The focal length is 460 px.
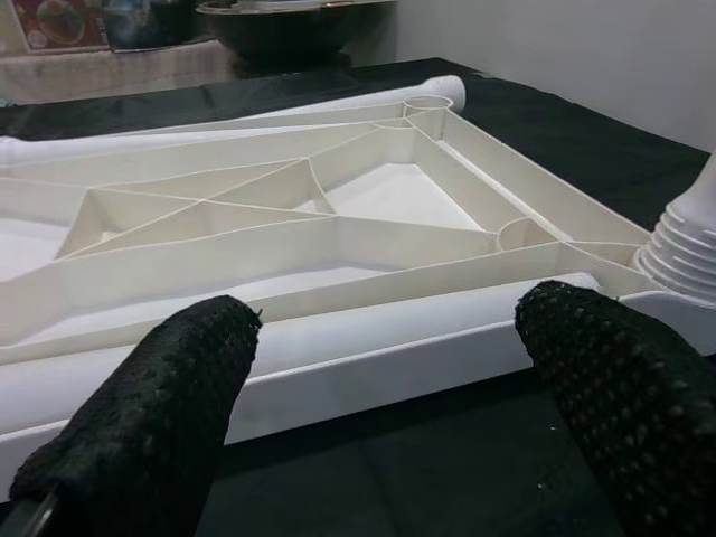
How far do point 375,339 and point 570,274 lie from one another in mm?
101

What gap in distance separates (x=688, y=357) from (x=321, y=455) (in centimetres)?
13.8

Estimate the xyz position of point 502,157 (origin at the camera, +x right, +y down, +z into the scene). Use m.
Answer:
(0.113, -0.085, 0.352)

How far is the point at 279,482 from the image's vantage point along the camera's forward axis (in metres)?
0.16

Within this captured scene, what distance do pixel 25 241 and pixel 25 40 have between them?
33.13 inches

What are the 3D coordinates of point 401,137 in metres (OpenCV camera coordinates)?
(0.037, -0.112, 0.393)

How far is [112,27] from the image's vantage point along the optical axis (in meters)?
0.90

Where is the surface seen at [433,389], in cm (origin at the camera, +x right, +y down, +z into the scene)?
(3.1, 5.2, 18.9)

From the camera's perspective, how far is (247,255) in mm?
247

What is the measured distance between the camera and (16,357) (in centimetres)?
17.0

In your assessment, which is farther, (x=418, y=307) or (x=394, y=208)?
(x=394, y=208)

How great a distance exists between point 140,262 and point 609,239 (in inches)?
10.13

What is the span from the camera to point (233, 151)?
0.36m

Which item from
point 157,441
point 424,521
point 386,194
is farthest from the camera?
point 386,194

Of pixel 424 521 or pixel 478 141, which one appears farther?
pixel 478 141

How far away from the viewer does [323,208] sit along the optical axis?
309 millimetres

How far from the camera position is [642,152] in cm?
43.6

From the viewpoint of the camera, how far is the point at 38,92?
892 mm

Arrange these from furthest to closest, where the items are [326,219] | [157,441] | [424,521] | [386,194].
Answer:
[386,194]
[326,219]
[424,521]
[157,441]

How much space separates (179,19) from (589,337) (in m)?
1.10

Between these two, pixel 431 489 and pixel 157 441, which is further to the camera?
pixel 431 489

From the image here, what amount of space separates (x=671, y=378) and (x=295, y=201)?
28.3 centimetres

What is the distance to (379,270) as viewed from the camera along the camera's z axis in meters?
0.26
